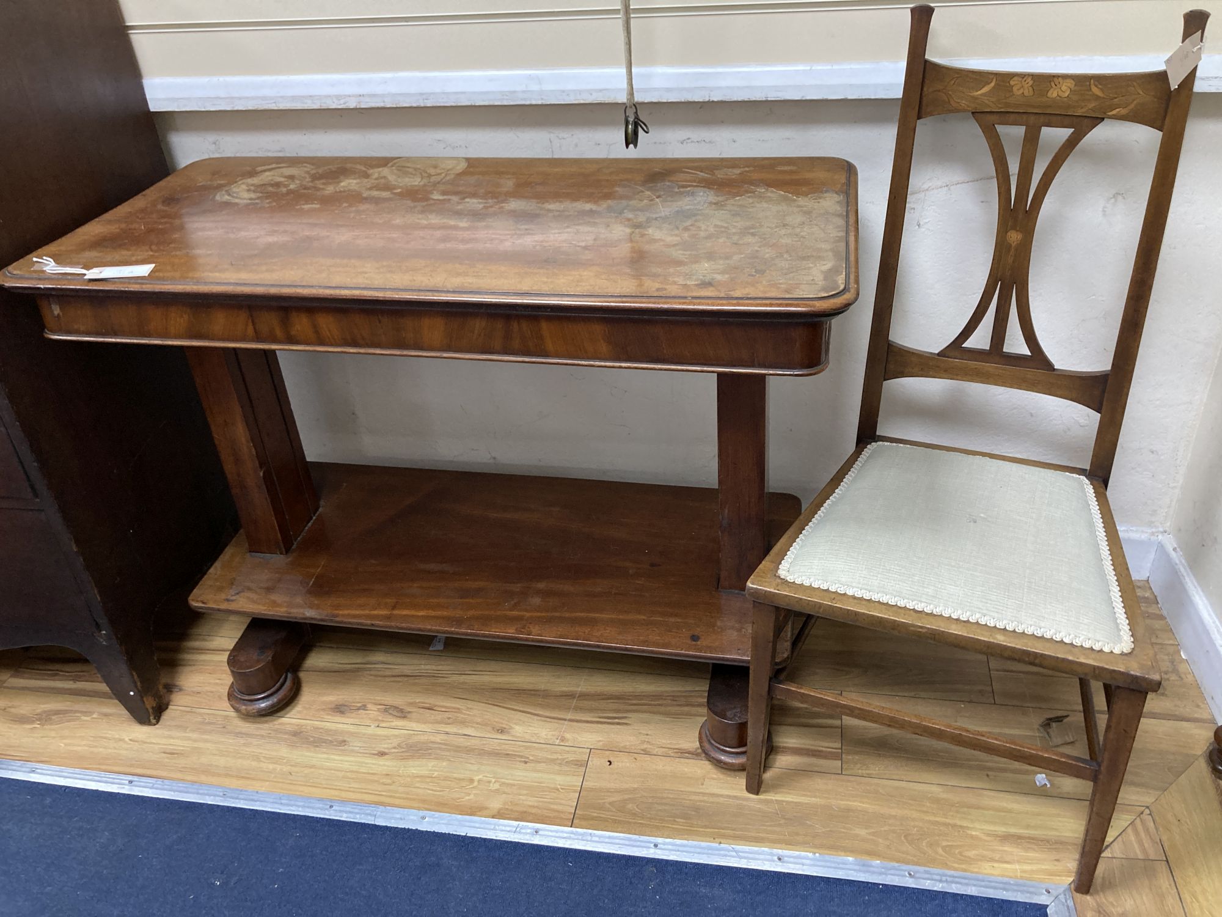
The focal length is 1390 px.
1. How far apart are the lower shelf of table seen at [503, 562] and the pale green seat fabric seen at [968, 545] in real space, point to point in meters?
Close to 0.70 m.
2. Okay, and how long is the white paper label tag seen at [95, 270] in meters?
About 0.14 m.
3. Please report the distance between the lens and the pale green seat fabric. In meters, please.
1.68 m.
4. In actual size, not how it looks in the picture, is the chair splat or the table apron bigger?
That would be the table apron.
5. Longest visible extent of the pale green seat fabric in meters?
0.37 m or so.
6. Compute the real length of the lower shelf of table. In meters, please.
My estimate is 0.81 m.
